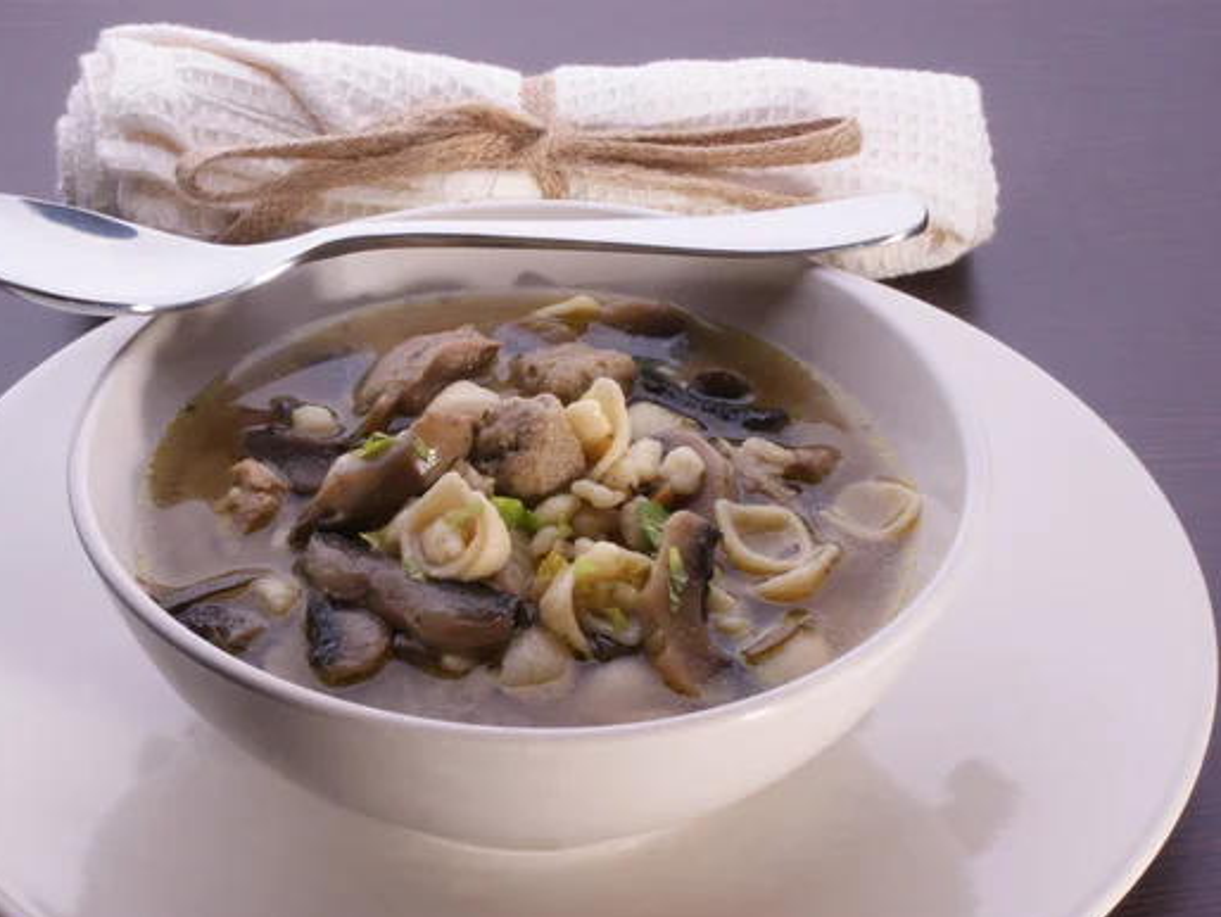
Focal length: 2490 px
Not the length, the width: how wide is the white ceramic bowl seen at (540, 761)? A rough figure will do.
About 13 cm.
What's your best estimate of how long the mushroom slice seen at (414, 599) is? A rough figure will do.
Approximately 4 cm.
How long is the burlap ribbon? A rough figure will do.
About 15 cm, I think.
In person, which is bigger, the white waffle-weave napkin or the bowl of soup seen at (533, 526)?
my pick is the white waffle-weave napkin
If you measured from the camera, would the mushroom slice seen at (414, 599) or the burlap ribbon be closer?
The mushroom slice is the nearer one.
